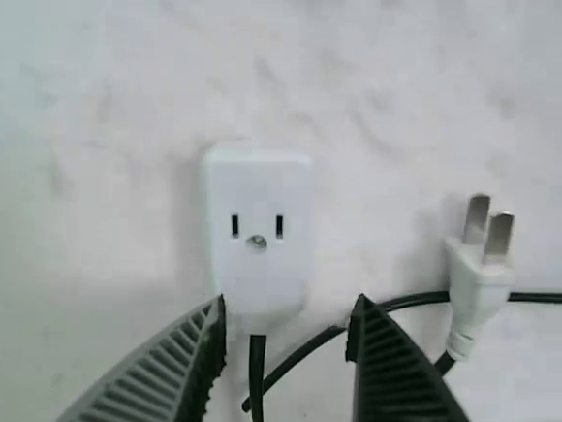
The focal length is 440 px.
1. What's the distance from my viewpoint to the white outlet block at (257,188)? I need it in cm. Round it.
13 centimeters
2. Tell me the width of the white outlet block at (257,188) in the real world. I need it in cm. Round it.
3 centimeters
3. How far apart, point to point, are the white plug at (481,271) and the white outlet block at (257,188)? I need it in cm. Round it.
8 centimeters
